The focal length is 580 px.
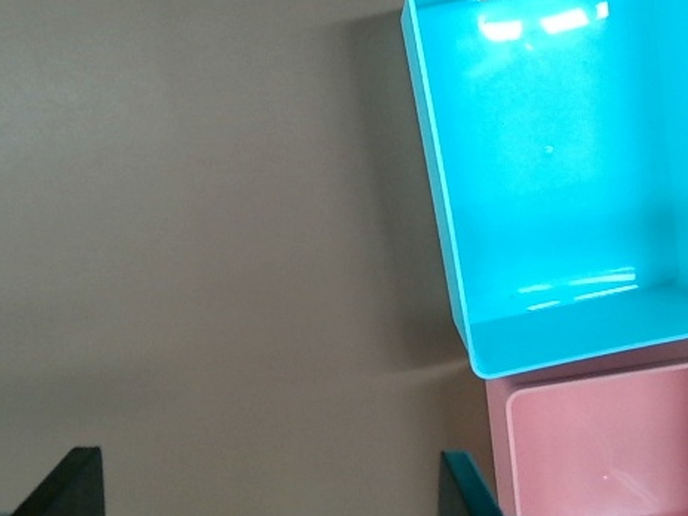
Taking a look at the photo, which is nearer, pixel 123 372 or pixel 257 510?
pixel 123 372

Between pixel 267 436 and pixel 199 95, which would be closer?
pixel 199 95

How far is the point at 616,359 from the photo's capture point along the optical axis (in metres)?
0.491

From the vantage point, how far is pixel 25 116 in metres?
0.500

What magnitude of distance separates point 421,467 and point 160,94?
44.4cm

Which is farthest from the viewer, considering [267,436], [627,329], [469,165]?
[267,436]

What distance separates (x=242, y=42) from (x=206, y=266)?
0.205 metres

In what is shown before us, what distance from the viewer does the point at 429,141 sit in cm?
46.2

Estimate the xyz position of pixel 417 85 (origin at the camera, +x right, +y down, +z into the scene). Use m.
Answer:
(0.059, -0.141, 0.469)

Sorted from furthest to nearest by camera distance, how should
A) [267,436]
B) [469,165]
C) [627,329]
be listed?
[267,436], [469,165], [627,329]

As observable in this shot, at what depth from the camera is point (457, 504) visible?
0.130 meters

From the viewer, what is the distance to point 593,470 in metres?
0.604

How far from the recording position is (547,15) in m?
0.509

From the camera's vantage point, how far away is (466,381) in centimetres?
57.5

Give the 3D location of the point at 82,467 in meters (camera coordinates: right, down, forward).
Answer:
(-0.063, 0.050, 0.133)

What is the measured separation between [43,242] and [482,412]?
45.8 cm

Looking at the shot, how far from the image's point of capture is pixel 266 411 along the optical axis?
570 mm

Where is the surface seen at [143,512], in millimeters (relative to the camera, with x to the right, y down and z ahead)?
(-210, 265, 586)

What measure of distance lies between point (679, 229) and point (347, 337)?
1.071 ft

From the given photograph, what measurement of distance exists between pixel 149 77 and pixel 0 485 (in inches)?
17.40

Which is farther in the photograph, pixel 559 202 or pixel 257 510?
pixel 257 510

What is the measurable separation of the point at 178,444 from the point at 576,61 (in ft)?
1.720

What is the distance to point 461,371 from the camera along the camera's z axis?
1.879 ft
